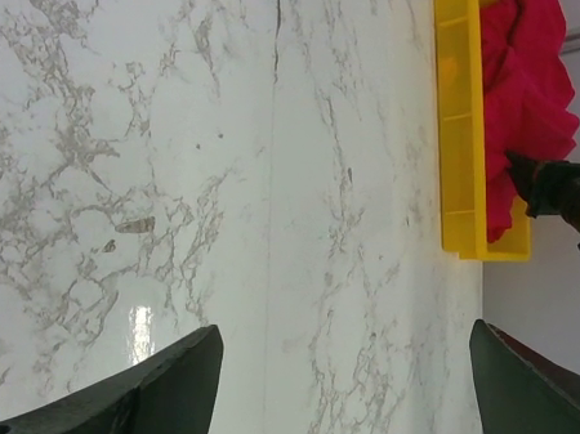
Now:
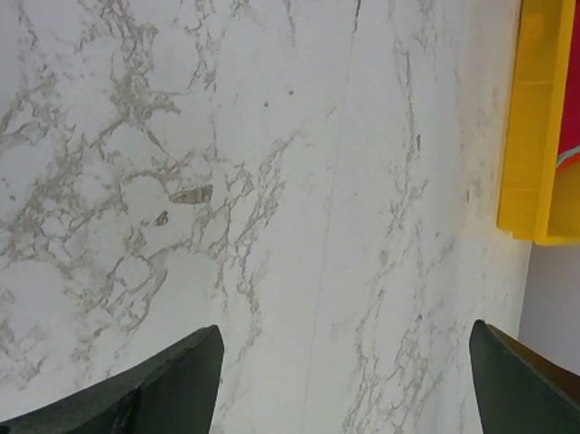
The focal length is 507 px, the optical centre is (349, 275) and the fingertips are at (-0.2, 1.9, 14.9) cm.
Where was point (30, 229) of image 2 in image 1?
out of view
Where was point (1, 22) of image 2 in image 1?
out of view
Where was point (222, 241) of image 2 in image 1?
[168, 265]
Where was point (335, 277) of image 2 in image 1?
[282, 297]
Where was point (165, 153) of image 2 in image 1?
[108, 190]
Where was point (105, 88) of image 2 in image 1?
[51, 138]
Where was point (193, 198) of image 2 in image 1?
[138, 228]
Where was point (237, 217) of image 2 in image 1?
[180, 243]
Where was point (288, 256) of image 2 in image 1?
[232, 278]
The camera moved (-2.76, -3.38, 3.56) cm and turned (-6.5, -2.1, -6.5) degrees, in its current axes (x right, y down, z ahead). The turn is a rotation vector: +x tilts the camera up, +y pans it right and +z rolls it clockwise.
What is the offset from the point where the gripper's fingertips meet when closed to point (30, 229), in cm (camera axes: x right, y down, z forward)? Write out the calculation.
In image 1: out of view, so can't triangulate
Depth by eye ~ 19.1 cm
Right of the camera ~ -12.2 cm
Down from the camera ~ -1.7 cm
From the fingertips = (right, down, depth) - fingertips = (-12.2, -1.7, 19.1) - (-0.2, 1.9, 14.9) = (-12.0, -3.6, 4.2) cm
Between the fingers? no
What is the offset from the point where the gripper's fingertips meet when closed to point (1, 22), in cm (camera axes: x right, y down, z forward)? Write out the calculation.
In image 1: out of view, so can't triangulate
Depth by eye ~ 17.4 cm
Right of the camera ~ -12.1 cm
Down from the camera ~ -8.8 cm
From the fingertips = (right, down, depth) - fingertips = (-12.1, -8.8, 17.4) - (-0.2, 1.9, 14.9) = (-11.9, -10.7, 2.5) cm
Between the fingers? no
